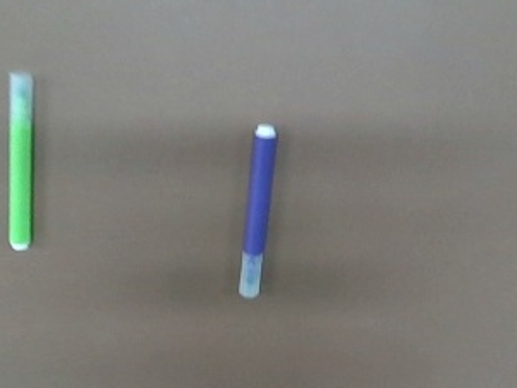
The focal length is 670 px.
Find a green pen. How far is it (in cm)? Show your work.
Position in the image: (19, 79)
Opposite edges: (20, 72), (20, 249)
Size in pixels = 249 - 72 = 177 px
True size ~ 13.4 cm
Distance = focal length * true size / size in pixels = 670 * 13.4 / 177 = 50.7 cm
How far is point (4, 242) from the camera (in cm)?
52.0
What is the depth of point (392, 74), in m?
0.461
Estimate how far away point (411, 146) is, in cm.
47.9
